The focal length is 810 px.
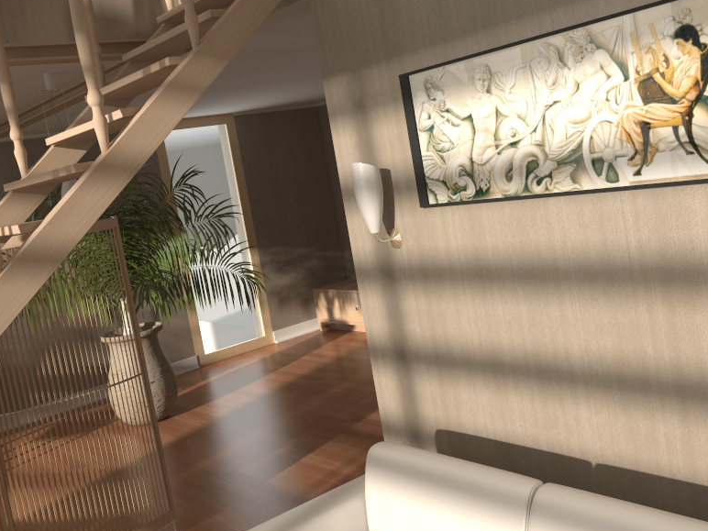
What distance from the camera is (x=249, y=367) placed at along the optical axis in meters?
7.60

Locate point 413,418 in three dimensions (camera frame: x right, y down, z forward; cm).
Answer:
(24, 62, 331)

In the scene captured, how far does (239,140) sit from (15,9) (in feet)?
15.4

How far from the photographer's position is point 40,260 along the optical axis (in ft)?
8.59

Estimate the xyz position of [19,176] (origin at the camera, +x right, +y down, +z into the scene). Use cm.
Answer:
(-285, -76, 694)

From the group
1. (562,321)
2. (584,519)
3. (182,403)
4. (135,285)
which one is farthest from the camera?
(182,403)

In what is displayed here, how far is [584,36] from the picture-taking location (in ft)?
7.54

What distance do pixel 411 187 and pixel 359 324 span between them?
5198mm

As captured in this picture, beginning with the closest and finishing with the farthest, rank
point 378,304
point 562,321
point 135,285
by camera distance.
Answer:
point 562,321, point 378,304, point 135,285

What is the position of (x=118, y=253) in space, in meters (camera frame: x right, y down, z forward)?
(-1.14, -0.06, 3.97)

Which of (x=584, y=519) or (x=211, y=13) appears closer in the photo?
(x=584, y=519)

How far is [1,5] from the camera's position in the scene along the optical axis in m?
3.55

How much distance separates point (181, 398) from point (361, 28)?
4.60m

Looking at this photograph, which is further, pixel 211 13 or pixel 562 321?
pixel 211 13

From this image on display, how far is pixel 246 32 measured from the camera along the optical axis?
121 inches

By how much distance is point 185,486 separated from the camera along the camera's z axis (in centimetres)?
485

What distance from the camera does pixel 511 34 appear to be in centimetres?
251

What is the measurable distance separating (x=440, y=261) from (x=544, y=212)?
530 mm

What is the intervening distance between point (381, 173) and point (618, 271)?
42.0 inches

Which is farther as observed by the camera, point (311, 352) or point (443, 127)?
point (311, 352)

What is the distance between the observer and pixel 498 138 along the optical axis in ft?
8.61

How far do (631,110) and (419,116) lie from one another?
85cm

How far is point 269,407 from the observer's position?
6181 mm
